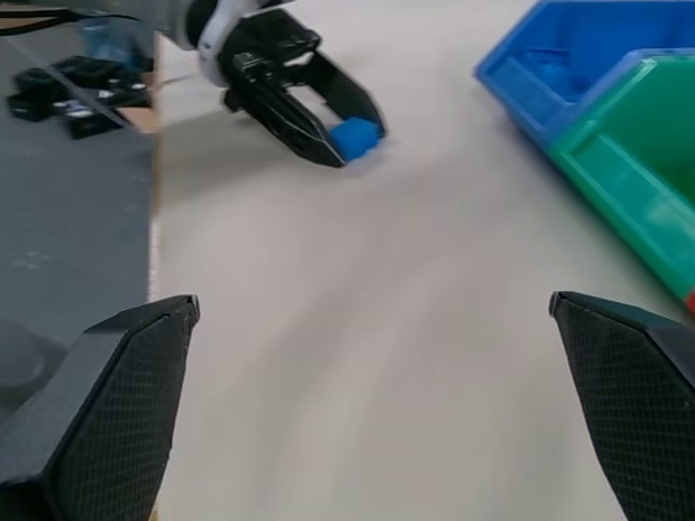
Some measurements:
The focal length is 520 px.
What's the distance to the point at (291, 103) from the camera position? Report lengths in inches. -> 12.1 in.
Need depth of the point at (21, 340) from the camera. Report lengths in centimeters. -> 35.8 cm.
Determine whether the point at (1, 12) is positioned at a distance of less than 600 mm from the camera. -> Yes.
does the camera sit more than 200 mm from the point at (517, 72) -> Yes.
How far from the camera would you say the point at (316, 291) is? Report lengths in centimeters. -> 23.2 cm.
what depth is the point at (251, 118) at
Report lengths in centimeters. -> 35.9 cm.
